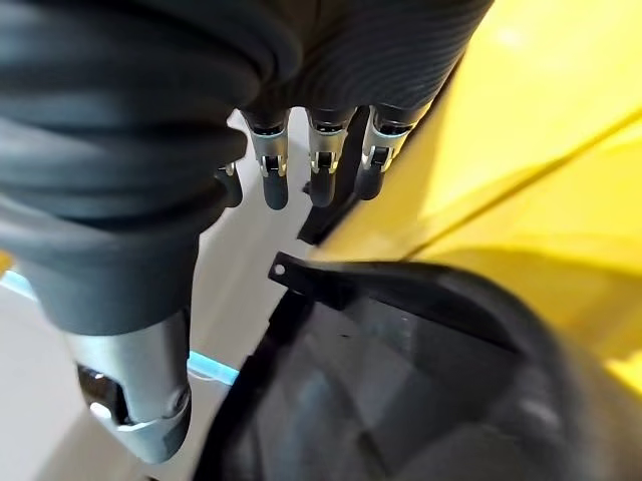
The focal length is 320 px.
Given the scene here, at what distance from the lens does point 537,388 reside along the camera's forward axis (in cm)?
10.6

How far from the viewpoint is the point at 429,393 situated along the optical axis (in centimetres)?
14.5

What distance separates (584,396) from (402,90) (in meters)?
0.103

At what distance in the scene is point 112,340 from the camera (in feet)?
0.254

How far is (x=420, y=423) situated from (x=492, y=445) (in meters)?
0.034

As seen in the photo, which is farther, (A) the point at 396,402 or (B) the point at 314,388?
(B) the point at 314,388

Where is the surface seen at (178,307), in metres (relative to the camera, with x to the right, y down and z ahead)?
(-0.032, 0.013, 0.080)

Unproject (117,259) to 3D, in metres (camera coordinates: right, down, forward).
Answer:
(-0.035, 0.001, 0.060)

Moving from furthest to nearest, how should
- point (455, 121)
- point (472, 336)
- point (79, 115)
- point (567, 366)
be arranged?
point (455, 121), point (472, 336), point (567, 366), point (79, 115)

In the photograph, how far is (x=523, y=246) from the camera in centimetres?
15.6

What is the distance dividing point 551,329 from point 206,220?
0.389 ft

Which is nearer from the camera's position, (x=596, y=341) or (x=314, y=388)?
(x=596, y=341)

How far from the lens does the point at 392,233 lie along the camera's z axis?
28.5 centimetres

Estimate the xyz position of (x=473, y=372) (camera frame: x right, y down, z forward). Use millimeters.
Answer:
(68, 47, 129)

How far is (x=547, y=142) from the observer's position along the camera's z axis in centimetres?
16.3

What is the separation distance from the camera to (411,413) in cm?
14.9

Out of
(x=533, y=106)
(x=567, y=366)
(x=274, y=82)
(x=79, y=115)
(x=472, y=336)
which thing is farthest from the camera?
(x=533, y=106)

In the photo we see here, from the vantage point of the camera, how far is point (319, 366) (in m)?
0.234

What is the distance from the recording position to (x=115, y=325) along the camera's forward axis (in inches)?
2.91

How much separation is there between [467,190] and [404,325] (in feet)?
0.333

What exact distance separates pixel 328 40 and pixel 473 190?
172 millimetres

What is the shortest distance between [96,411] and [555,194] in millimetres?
201

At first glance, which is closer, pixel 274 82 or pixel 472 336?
pixel 274 82
